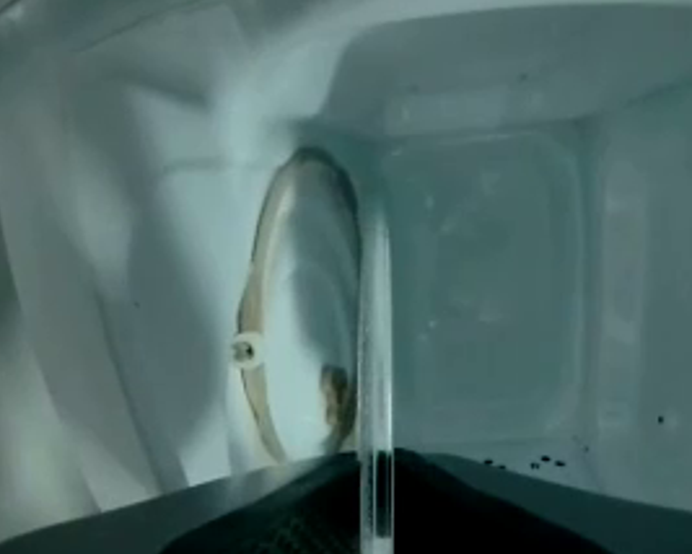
- Next, the distance between the spot at (472, 117) and the spot at (610, 376). I need it in centimeters. Roughly is fine.
= 20
- How far from the camera would you say the spot at (602, 286) is? I need it in centimeters. Roughly is fine.
= 24
- In this picture, how far from the camera is the spot at (447, 216)? I need it in centimeters. Roughly is fine.
= 27
- What's the depth to the spot at (680, 464)? I need it in centimeters. Roughly is fine.
= 17
- Depth of the spot at (610, 376) from the viewer? I need it in centimeters. Roughly is fine.
= 24
- Find the distance between the spot at (447, 216) and the spot at (309, 552). I need it in centimeters. Roughly is fine.
= 24
- If I'm looking through this camera, how far away is the spot at (309, 552)? I need it in centimeters. Roughly is fine.
= 8
